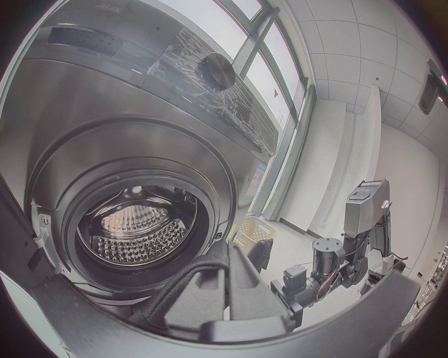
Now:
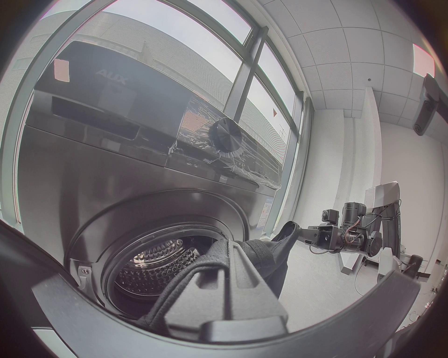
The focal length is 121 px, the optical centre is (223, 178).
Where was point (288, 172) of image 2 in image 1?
[282, 156]
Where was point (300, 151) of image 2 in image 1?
[297, 137]
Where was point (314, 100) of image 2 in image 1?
[317, 88]
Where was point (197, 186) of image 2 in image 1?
[180, 122]
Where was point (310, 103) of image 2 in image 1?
[313, 91]
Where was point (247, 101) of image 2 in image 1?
[247, 78]
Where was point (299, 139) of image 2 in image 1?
[297, 125]
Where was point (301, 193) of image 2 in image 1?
[293, 179]
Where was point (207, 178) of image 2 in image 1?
[190, 113]
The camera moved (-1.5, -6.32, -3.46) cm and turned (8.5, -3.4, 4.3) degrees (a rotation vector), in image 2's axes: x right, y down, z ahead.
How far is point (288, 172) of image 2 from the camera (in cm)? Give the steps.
In image 1: (282, 156)
Lens distortion: too large to triangulate
Depth by eye ≈ 189.8 cm
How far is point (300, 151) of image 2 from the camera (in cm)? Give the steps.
In image 1: (297, 137)
Lens distortion: too large to triangulate
Depth by eye ≈ 190.5 cm
